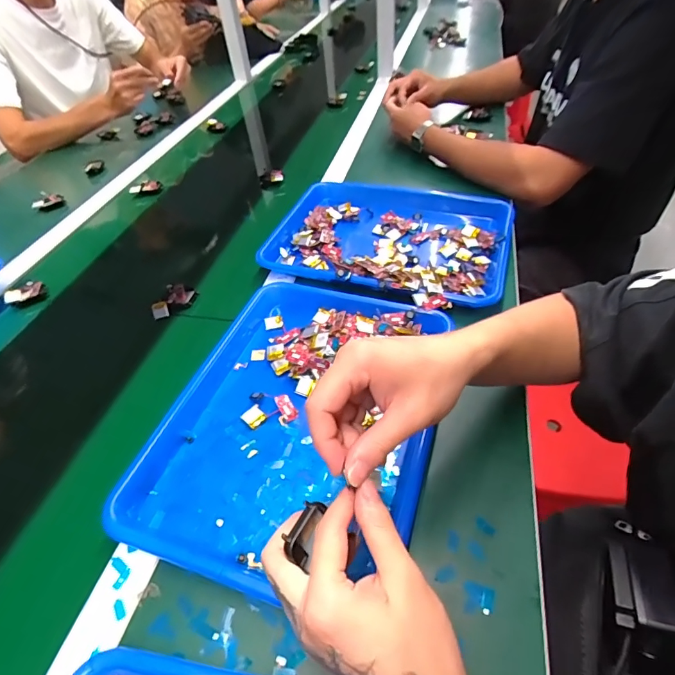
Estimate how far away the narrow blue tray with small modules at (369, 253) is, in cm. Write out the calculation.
Edges: (263, 243), (505, 279)
Real span ≈ 36.6 cm
Span in the image = √((505 − 263)² + (279 − 243)²) = 245 px
Focal length ≈ 420 px
Depth = focal length × real span ÷ span in the image = 420 × 36.6 ÷ 245 = 62.7 cm
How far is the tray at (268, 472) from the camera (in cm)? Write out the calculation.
Edges: (106, 499), (419, 499)
Real span ≈ 32.2 cm
Span in the image = 419 − 106 = 313 px
Depth = focal length × real span ÷ span in the image = 420 × 32.2 ÷ 313 = 43.2 cm
